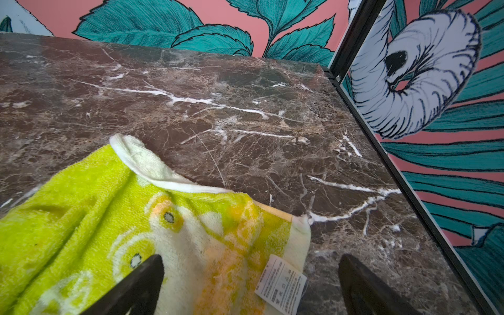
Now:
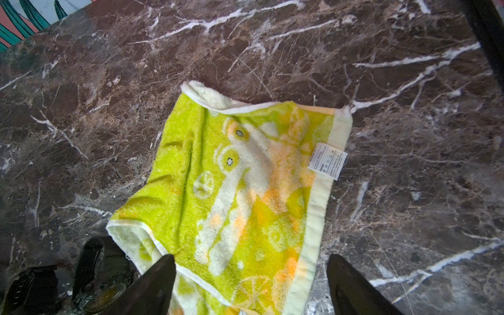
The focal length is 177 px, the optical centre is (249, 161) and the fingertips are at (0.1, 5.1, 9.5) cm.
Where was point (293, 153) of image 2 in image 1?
[238, 265]
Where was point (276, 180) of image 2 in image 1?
[204, 310]
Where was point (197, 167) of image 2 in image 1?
[69, 261]
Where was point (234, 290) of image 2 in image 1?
out of view
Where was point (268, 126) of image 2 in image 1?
[212, 217]
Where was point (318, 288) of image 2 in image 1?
out of view
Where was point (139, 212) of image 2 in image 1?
out of view
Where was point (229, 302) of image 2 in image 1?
out of view
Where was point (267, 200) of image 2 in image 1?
out of view
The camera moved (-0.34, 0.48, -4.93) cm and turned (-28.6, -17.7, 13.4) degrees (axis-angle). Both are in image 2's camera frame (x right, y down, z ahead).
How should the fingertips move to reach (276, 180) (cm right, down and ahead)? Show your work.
Match in image 1: (204, 310)
Lens distortion: small, but non-square pixels can throw off triangulation
Depth by eye ≈ 20.0 cm
Right of the camera ≈ 3.0 cm
Down from the camera ≈ 2.0 cm
Offset = (right, down, depth) − fingertips = (3.0, 2.0, 20.0) − (0.1, 5.1, 9.5) = (2.9, -3.1, 10.5) cm
Between the fingers? no
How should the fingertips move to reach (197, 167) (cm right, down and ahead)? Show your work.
Match in image 1: (69, 261)
Lens distortion: small, but non-square pixels can throw off triangulation
Depth by eye ≈ 22.5 cm
Right of the camera = (x − centre x) × depth / focal length = (197 − 249) × 22.5 / 177 = -6.6 cm
Down from the camera = (y − centre y) × depth / focal length = (167 − 161) × 22.5 / 177 = 0.8 cm
Offset = (right, down, depth) − fingertips = (-6.6, 0.8, 22.5) − (0.1, 5.1, 9.5) = (-6.7, -4.3, 13.0) cm
Between the fingers? no
